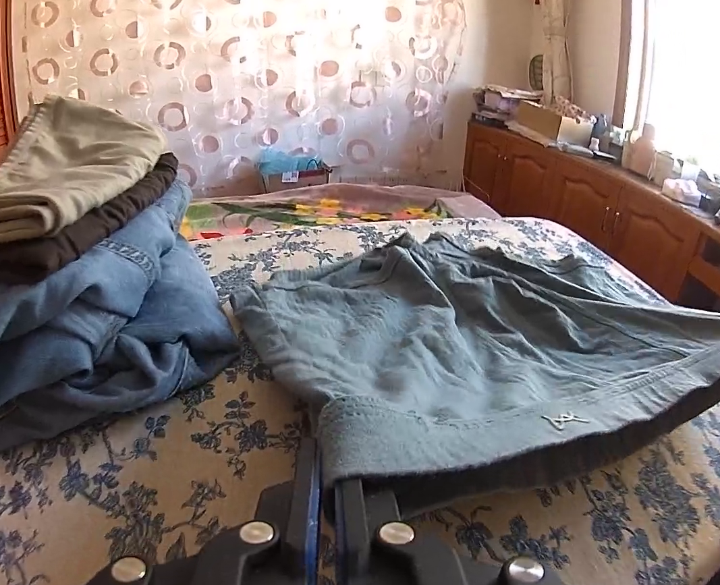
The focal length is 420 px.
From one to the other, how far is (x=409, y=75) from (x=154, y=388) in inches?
85.20

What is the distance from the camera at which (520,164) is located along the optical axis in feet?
6.177

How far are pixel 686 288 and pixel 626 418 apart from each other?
4.474ft

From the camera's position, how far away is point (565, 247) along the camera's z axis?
0.500 metres

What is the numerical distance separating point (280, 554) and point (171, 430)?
0.179m

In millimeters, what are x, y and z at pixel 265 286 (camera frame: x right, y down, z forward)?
(-78, -6, 339)

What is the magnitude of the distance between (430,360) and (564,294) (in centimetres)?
17.7

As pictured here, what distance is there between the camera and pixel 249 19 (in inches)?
64.09

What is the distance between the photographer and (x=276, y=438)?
8.62 inches

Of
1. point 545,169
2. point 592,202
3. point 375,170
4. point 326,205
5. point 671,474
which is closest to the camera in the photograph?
point 671,474

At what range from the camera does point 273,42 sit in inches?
68.05

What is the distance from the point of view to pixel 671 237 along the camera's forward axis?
1.137 meters

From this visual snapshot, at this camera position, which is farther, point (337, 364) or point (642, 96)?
point (642, 96)

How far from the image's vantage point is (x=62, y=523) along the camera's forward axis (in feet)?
0.489

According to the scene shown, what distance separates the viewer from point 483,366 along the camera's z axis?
0.853 feet

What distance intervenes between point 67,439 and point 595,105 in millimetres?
2355

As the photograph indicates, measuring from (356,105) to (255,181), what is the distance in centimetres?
65.2

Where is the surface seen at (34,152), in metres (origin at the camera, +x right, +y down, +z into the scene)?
(-0.260, -0.126, 0.248)

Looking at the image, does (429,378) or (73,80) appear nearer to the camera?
(429,378)

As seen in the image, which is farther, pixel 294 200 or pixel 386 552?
pixel 294 200

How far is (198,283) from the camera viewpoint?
0.322 meters

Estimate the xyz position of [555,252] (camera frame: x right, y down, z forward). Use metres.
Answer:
(0.245, -0.056, 0.481)

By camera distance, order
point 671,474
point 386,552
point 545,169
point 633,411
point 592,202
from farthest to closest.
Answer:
point 545,169
point 592,202
point 671,474
point 633,411
point 386,552
